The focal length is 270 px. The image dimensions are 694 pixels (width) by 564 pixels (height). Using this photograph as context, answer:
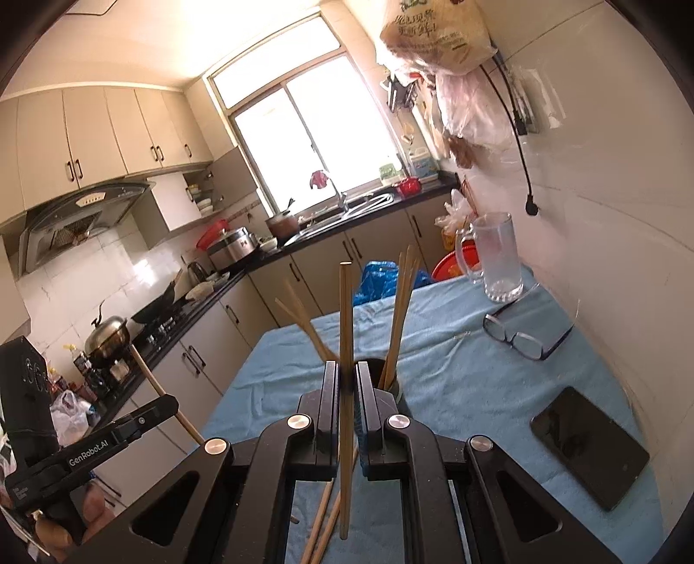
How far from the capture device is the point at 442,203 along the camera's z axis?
1.307 m

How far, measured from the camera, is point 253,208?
202.0 cm

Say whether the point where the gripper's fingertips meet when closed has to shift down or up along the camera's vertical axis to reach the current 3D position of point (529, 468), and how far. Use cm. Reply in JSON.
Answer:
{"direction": "down", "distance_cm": 13.9}

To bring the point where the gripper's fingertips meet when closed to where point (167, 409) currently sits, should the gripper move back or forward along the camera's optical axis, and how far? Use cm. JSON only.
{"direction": "forward", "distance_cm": 3.8}

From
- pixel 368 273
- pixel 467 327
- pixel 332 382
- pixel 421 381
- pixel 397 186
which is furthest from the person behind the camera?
pixel 397 186

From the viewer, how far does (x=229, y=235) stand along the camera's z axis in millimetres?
1591

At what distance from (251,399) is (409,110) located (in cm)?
182.9

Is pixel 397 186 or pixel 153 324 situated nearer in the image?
pixel 153 324

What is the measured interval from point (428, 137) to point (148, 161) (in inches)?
69.04

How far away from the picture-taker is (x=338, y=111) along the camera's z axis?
1.658m

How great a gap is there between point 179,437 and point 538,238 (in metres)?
1.485

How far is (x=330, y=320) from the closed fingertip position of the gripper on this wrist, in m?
0.531

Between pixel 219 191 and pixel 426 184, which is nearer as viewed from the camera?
pixel 426 184

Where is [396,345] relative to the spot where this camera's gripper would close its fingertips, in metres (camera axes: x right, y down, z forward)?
(0.053, 0.009, 0.131)

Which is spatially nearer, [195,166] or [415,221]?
[415,221]

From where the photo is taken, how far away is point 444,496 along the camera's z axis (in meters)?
0.045

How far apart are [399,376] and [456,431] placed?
0.141m

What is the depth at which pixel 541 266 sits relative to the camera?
606 millimetres

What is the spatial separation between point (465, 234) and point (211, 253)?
1.665 metres

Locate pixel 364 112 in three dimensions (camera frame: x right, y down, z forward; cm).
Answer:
(16.4, -140.3, 163.0)

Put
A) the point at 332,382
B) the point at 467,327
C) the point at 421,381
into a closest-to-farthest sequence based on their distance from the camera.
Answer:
the point at 332,382, the point at 421,381, the point at 467,327

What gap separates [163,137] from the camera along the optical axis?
1317mm

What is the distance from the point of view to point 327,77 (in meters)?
1.522

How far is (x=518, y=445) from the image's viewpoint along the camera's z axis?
0.213 m

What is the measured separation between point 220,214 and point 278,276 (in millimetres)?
965

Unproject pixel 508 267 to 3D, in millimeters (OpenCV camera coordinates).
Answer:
(297, -57, 408)

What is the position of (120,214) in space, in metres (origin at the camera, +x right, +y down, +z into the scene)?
(-1.334, -0.517, 1.128)
